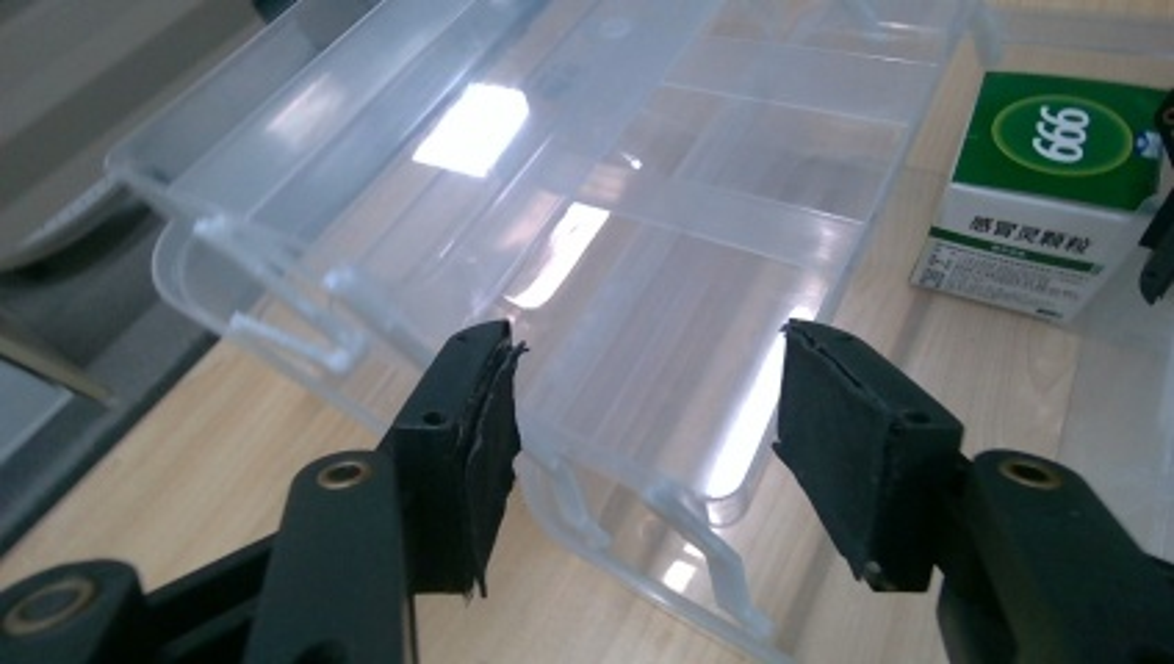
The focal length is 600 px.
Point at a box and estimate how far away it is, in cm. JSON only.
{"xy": [1036, 228], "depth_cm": 26.3}
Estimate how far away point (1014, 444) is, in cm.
27.6
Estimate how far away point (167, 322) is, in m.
1.33
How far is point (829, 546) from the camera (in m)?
0.27
